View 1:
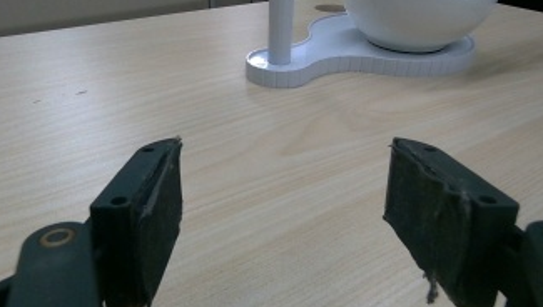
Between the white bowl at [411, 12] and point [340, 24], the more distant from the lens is point [340, 24].
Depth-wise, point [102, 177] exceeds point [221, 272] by 4.5 cm.
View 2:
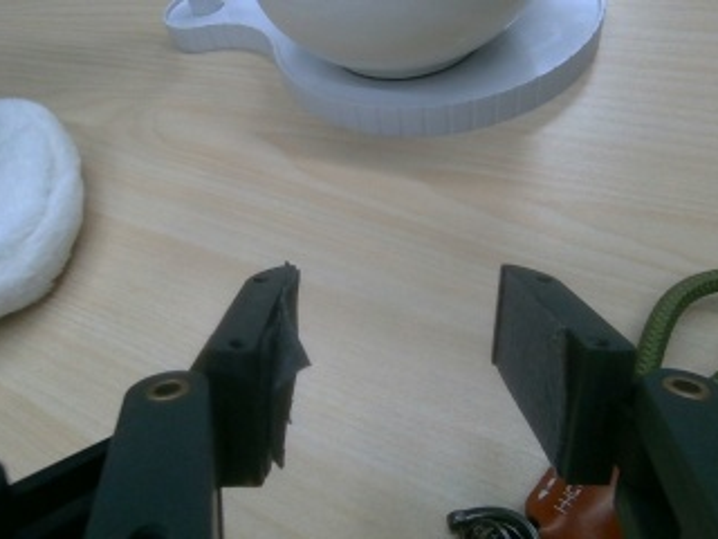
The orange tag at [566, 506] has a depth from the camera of 11.7 cm.
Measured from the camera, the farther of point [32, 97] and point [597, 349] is point [32, 97].
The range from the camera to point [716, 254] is 16.0 cm.
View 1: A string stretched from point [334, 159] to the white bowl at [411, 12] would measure 15.8 cm.
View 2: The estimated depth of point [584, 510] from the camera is 11.4 cm.
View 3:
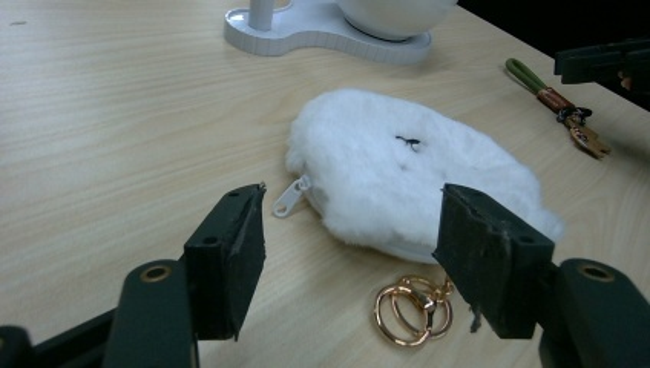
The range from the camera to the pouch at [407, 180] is 17.3 cm.
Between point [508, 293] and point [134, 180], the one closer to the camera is point [508, 293].
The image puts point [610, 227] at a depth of 24.3 cm.
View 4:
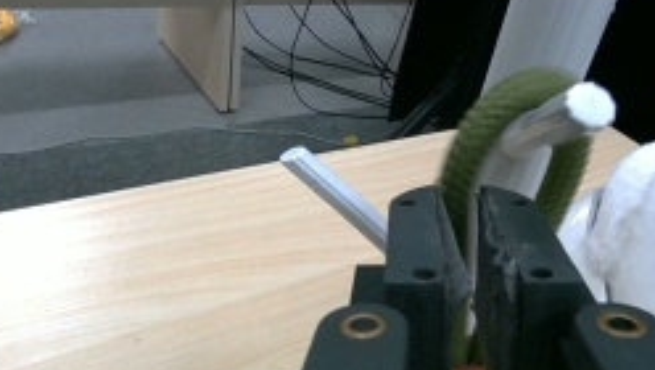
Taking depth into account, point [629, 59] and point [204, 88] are 114.2 cm apart.
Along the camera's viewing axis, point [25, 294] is 30.8 cm out.
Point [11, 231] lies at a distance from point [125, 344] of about 10.5 cm.
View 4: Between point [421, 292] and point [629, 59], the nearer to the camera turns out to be point [421, 292].
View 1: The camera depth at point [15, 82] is 29.0 cm.
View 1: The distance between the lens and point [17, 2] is 115.9 cm.
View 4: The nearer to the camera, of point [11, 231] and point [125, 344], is point [125, 344].
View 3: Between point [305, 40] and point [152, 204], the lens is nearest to point [152, 204].
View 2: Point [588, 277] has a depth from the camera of 16.3 cm.
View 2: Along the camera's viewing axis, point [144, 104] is 27.2 cm out.
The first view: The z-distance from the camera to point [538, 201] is 19.6 cm.
